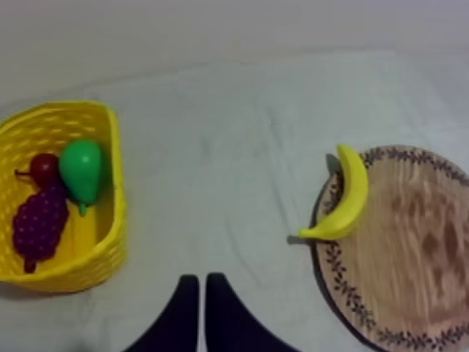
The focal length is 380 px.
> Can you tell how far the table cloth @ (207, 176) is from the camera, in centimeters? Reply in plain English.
The table cloth @ (207, 176) lies at roughly 53.5 cm from the camera.
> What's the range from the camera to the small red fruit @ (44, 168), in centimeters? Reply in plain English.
Looking through the camera, the small red fruit @ (44, 168) is about 49.3 cm away.
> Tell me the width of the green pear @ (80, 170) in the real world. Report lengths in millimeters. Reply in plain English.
To grasp the green pear @ (80, 170), the gripper must open about 59 mm.
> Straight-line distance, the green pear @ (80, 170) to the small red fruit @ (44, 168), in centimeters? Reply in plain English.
Going straight from the green pear @ (80, 170) to the small red fruit @ (44, 168) covers 6.2 cm.
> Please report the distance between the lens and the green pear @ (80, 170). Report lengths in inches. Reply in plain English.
The green pear @ (80, 170) appears at a camera distance of 18.7 in.
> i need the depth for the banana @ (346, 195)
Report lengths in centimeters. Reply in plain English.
From the viewpoint of this photo, the banana @ (346, 195) is 46.8 cm away.
